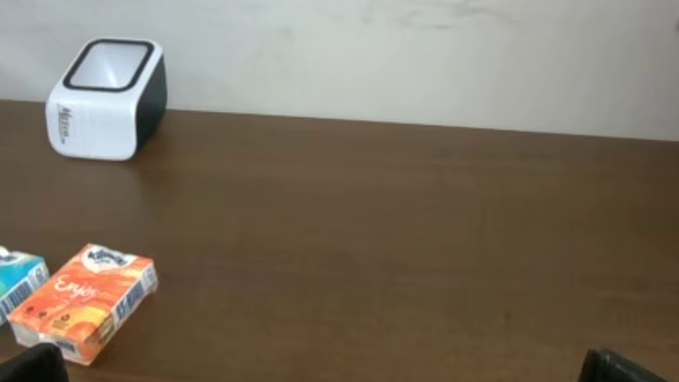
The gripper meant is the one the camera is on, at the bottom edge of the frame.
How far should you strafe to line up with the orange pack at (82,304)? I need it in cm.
13.9 to the left
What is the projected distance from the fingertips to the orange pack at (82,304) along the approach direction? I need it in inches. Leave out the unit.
6.8
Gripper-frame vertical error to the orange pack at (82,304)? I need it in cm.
12.0 down
